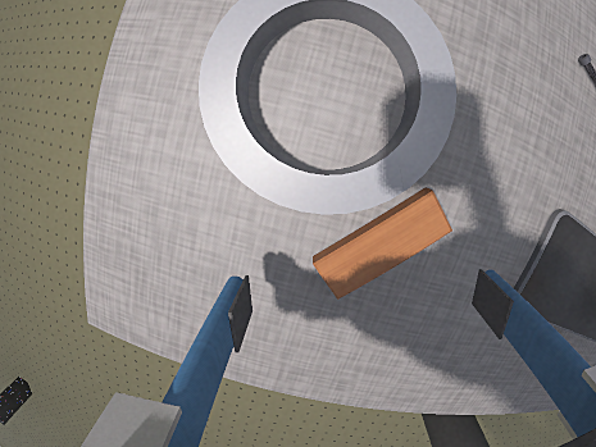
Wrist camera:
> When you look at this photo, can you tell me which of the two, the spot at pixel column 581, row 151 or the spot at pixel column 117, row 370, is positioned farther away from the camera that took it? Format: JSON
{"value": "spot at pixel column 117, row 370"}
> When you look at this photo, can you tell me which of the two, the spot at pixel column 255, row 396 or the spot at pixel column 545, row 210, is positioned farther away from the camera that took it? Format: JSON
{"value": "spot at pixel column 255, row 396"}
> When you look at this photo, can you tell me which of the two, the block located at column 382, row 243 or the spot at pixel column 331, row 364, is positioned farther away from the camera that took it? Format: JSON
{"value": "spot at pixel column 331, row 364"}
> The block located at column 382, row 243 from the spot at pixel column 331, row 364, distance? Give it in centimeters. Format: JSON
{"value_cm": 8.8}
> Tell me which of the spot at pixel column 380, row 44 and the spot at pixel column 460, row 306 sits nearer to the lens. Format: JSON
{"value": "spot at pixel column 380, row 44"}
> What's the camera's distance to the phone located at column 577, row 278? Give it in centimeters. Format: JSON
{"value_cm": 14.3}
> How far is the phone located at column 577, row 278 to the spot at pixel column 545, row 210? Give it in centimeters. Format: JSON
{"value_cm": 5.9}
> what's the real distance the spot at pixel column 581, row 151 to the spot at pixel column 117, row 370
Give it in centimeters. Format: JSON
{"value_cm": 152.3}
